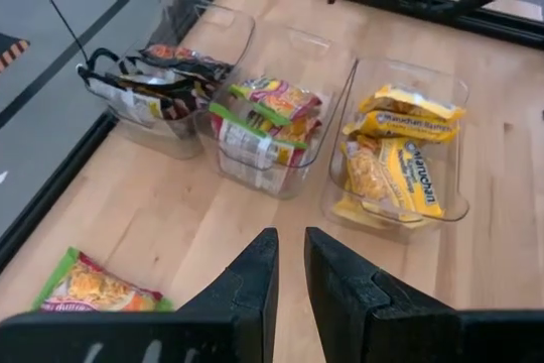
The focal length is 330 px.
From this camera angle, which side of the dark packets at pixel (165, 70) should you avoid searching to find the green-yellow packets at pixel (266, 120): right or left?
left
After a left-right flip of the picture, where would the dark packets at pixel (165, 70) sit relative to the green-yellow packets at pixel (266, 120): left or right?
right
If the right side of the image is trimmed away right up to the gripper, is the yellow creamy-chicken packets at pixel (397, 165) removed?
yes
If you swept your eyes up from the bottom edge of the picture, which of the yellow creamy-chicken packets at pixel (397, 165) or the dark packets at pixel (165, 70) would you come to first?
the yellow creamy-chicken packets
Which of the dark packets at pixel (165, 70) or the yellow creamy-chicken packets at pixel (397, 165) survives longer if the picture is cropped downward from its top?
the yellow creamy-chicken packets
